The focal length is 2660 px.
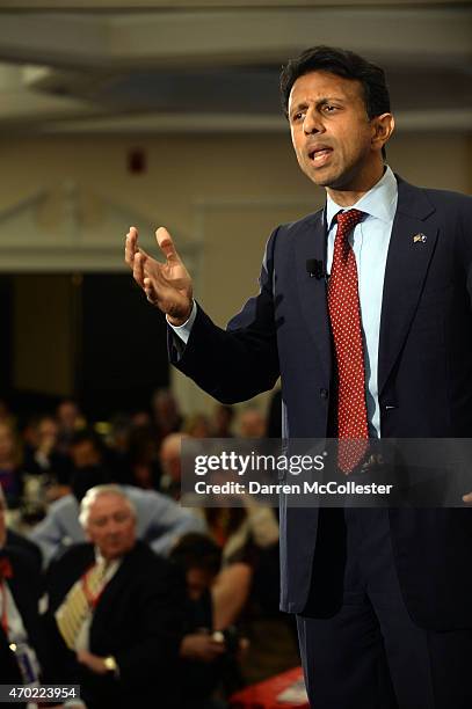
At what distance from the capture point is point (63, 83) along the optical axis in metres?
20.8

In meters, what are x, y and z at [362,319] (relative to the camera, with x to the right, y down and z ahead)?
(0.19, -0.05, 3.89)

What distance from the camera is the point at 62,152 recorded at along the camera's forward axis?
27.6 m

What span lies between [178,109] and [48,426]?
326 cm

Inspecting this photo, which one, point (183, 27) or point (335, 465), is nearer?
point (335, 465)

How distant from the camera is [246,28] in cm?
1808

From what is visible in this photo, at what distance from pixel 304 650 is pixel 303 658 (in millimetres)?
16

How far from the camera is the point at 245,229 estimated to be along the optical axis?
27.2 m

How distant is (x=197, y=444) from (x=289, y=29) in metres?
13.8

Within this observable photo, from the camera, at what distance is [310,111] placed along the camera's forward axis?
3.87 m

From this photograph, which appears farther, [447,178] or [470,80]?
[447,178]

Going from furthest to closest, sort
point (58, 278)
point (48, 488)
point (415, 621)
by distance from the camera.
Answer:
point (58, 278), point (48, 488), point (415, 621)

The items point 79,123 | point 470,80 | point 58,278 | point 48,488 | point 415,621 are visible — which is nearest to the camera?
point 415,621

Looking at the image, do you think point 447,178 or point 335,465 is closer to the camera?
point 335,465

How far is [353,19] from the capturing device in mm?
17672

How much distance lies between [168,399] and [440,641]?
69.2ft

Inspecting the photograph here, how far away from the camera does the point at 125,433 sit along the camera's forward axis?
20734 millimetres

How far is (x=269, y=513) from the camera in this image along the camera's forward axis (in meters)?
12.9

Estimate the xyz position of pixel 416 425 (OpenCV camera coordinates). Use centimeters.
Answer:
(26, 10, 378)

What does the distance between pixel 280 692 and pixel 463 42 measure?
10687 mm

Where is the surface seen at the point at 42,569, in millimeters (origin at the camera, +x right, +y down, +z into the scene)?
(-761, 845, 10445)

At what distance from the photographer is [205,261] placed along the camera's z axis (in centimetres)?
2714

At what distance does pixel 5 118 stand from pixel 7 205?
10.3ft
